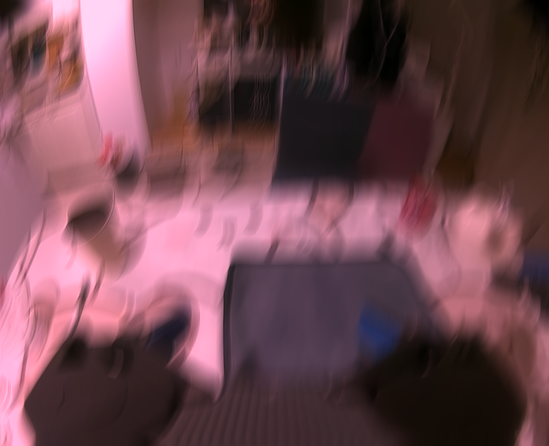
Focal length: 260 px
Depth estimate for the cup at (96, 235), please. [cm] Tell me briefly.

Depth: 28.3 centimetres.

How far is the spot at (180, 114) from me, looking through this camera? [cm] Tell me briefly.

I'd estimate 202.3 centimetres.

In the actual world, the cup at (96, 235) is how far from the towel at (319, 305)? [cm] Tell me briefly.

Looks like 31.4 centimetres.

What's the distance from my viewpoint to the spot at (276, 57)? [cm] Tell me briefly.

The camera is 142.6 centimetres from the spot at (276, 57).

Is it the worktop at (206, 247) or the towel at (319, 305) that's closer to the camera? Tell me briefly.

That's the towel.

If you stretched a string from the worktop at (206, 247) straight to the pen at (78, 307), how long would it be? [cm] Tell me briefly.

23.1 centimetres

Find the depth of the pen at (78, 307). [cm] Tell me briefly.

29.5 centimetres from the camera.

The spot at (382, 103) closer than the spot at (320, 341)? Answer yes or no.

no

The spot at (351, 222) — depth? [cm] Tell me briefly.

Looks like 45.4 centimetres.

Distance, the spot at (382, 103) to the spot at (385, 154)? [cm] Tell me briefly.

Somewhere around 41.6 centimetres.

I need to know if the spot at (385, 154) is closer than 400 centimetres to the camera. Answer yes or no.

yes

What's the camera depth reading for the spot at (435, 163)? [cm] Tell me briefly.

About 203.3 centimetres.

